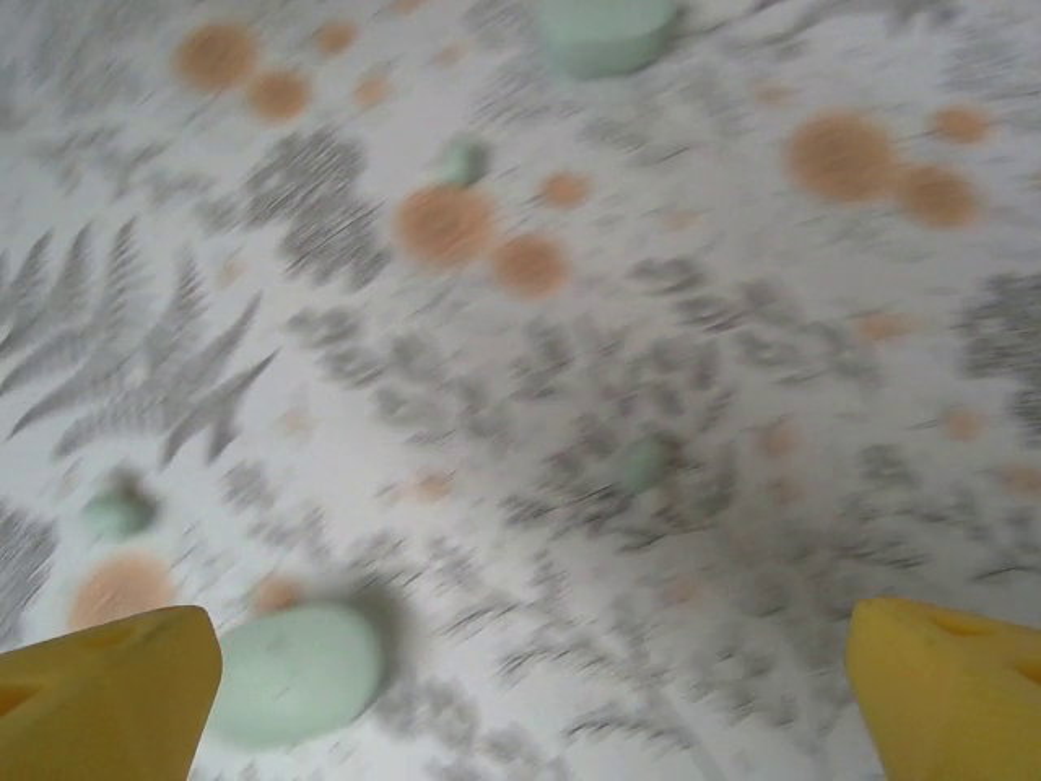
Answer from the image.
width of the small mint pebble at pixel x=648, y=456?
1.8 cm.
Can you tell how far the small mint pebble at pixel x=648, y=456 is from the camera?
23.2 cm.
